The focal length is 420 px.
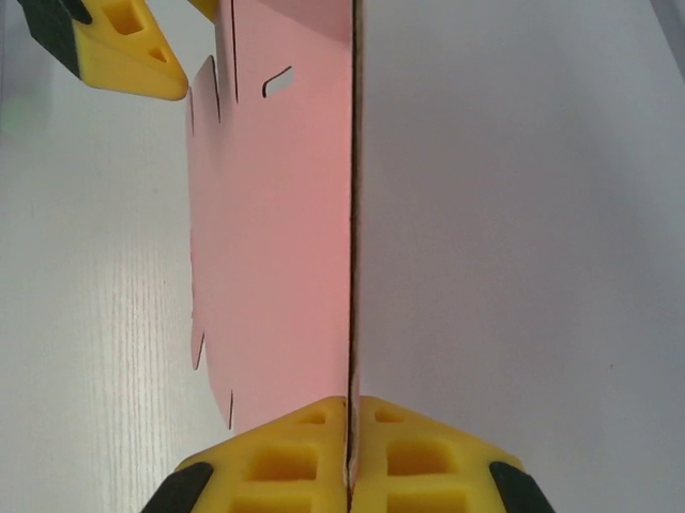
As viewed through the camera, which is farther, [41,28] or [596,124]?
[596,124]

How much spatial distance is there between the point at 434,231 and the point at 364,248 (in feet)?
0.218

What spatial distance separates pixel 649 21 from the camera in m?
0.451

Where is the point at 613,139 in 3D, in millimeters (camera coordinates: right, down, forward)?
(269, -117, 413)

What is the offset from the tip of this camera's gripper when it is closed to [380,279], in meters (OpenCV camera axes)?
(0.031, -0.015, 0.279)

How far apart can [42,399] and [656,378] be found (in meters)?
0.518

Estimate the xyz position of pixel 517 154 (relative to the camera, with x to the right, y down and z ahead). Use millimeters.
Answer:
(169, -100, 408)

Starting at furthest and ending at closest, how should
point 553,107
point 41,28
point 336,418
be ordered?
1. point 553,107
2. point 41,28
3. point 336,418

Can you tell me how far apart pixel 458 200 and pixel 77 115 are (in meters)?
0.384

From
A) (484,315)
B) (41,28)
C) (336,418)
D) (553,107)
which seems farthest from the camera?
(553,107)

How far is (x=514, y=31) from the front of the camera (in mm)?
445

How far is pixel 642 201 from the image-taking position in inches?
15.61

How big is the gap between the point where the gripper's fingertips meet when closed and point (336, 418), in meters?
0.015

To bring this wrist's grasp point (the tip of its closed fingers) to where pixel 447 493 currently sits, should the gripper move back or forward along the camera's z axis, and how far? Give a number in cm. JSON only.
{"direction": "back", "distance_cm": 3.5}

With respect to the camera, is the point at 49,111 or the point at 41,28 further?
the point at 49,111

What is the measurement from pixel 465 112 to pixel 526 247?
14.8 centimetres

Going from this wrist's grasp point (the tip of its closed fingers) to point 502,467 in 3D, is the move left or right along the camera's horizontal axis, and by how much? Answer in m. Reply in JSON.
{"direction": "right", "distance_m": 0.023}

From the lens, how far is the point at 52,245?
14.86 inches

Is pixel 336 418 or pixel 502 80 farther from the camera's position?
pixel 502 80

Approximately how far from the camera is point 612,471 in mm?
334

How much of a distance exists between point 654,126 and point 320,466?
50.2cm

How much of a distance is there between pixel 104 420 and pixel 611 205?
49.0cm

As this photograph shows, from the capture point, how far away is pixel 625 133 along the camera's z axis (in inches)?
16.36

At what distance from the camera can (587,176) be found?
402mm

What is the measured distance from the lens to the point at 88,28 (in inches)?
5.58

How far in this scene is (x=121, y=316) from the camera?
1.187 ft

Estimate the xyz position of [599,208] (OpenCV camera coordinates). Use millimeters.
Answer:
(243, -45, 394)
